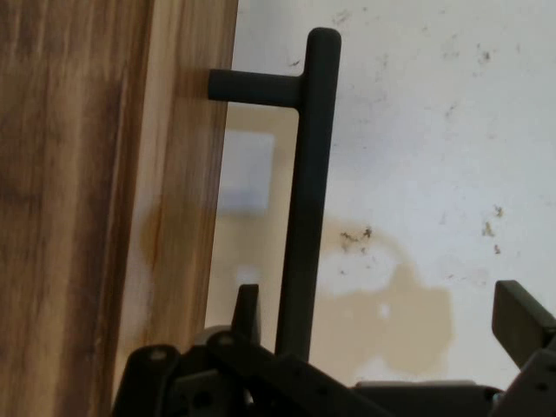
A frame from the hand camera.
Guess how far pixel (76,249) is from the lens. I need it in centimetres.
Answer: 16.1 cm
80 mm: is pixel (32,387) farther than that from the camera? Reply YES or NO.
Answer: YES
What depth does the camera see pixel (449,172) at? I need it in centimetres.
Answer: 28.8 cm
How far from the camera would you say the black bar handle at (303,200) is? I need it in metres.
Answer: 0.218 m
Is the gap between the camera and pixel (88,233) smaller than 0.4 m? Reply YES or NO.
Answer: YES
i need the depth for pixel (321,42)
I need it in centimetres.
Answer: 22.2 cm
